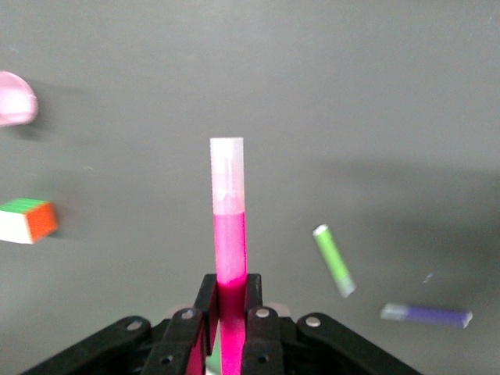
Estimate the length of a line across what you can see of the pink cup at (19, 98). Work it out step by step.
Actual span ≈ 7.6 cm
Endpoints: (19, 76), (19, 124)
Span in the image = 124 - 76 = 48 px
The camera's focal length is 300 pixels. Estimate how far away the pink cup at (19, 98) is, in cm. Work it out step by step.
Depth = focal length × actual span / span in the image = 300 × 7.6 / 48 = 47.5 cm
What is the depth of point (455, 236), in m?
0.45
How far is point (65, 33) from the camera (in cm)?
45.3
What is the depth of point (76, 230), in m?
0.58
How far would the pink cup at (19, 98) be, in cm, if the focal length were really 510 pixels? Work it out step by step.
Depth = focal length × actual span / span in the image = 510 × 7.6 / 48 = 80.8 cm
